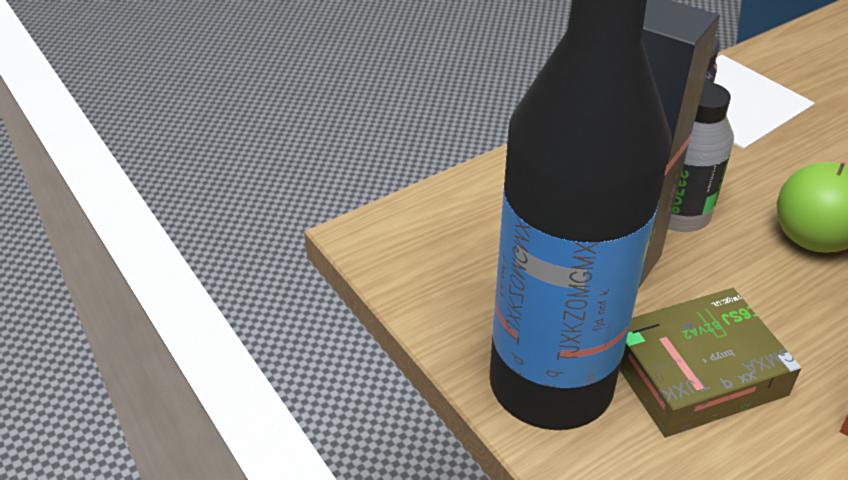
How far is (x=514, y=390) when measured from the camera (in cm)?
52.6

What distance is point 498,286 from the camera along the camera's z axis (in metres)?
0.50

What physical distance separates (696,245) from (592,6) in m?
0.31

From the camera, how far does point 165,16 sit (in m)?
2.70

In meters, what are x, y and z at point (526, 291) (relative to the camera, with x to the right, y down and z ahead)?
(0.052, 0.026, 0.469)

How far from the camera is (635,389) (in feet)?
1.81

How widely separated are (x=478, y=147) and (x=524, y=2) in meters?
0.72

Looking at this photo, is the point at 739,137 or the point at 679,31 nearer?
the point at 679,31

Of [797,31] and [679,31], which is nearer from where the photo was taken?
[679,31]

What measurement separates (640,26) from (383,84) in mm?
2097

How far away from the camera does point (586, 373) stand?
0.50 meters

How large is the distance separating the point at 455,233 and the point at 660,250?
0.14 metres

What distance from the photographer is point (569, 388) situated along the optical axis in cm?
50.8

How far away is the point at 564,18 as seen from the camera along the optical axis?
269.4 centimetres

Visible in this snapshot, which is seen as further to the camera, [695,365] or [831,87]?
[831,87]

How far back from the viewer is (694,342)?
54.7 cm

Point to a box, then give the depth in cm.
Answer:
[704,362], 53.6 cm

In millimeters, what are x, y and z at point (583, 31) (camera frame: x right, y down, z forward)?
(66, -87, 386)
